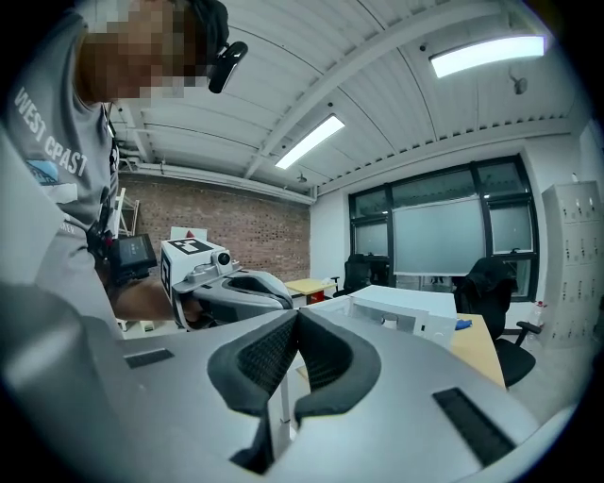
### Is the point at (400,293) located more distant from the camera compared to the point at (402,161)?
No

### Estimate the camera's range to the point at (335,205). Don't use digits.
Three hundred thirty-nine centimetres

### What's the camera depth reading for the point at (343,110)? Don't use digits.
One hundred thirty-nine centimetres

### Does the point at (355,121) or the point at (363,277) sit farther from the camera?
The point at (363,277)

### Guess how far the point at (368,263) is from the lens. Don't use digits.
Two hundred fifty-four centimetres

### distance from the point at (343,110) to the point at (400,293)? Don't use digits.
Two hundred three centimetres

